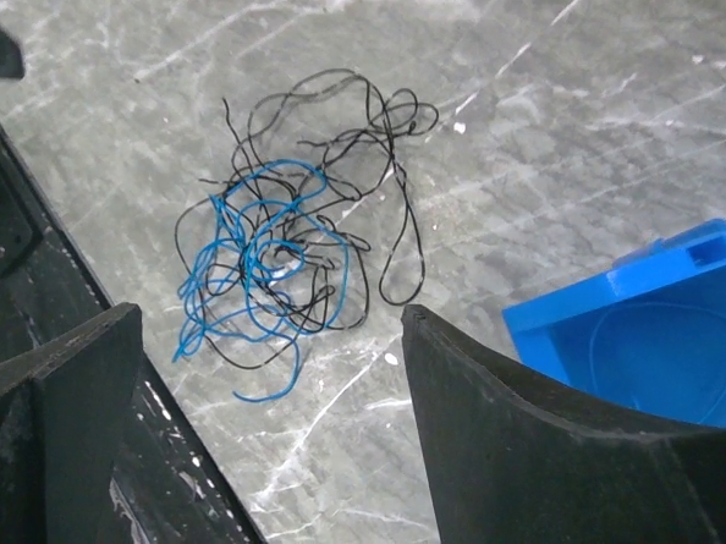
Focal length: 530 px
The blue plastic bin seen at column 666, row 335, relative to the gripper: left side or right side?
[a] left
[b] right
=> b
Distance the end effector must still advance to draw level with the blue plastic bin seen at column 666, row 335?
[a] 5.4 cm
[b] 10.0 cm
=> a
